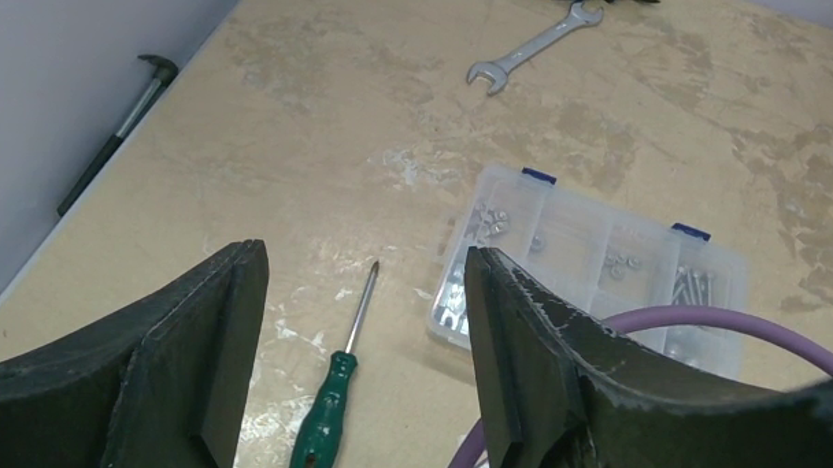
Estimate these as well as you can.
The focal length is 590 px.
[request] What forward distance along the gripper's pointing direction separates the fingertips from the wrench located at (498, 67)?
[reply] approx. 13.6 in
[request] Quick one: lateral offset from the jaws to the wrench located at (498, 67)?
[reply] right 4.0 in
[request] How far does the camera sit from the green screwdriver located at (321, 430)?
[reply] approx. 14.2 in
[request] Do we move right or left to line up with the green screwdriver located at (321, 430)?
[reply] left
